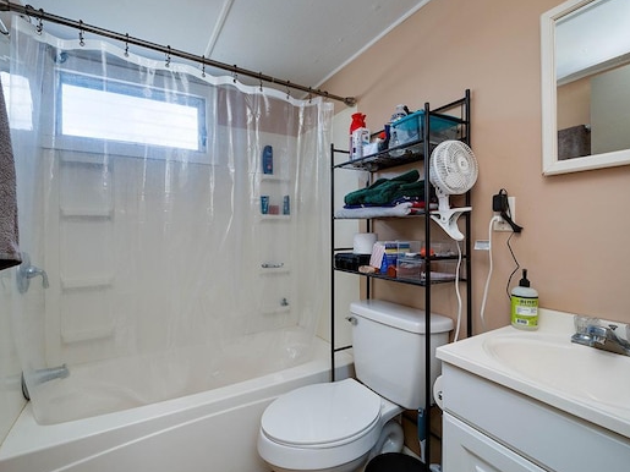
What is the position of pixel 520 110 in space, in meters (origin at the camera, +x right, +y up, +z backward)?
(0.75, 0.46, -1.09)

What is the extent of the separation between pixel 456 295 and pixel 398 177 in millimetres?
576

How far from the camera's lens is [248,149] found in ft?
5.71

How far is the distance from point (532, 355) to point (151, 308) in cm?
172

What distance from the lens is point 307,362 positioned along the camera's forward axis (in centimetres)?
180

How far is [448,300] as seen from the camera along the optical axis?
1353mm

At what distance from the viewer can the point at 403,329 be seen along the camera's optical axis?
1.27 metres

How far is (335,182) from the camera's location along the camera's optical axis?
201 cm

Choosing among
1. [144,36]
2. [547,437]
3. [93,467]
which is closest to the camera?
[547,437]

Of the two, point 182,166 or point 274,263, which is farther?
point 274,263

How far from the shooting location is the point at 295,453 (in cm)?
106

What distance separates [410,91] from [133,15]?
4.82 feet

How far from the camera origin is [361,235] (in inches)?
62.5

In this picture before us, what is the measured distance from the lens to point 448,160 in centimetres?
112

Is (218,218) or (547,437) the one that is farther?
(218,218)

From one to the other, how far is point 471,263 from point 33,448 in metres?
1.80

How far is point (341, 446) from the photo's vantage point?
109 cm

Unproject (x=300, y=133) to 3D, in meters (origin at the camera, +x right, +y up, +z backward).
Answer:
(-0.10, 0.68, -1.90)

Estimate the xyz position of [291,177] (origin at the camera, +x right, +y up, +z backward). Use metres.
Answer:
(-0.16, 0.39, -1.94)

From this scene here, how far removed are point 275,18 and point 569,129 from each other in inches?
54.3

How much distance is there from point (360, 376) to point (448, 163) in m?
1.08

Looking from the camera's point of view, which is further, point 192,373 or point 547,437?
point 192,373

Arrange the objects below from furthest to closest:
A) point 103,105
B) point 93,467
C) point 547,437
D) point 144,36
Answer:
point 144,36, point 103,105, point 93,467, point 547,437
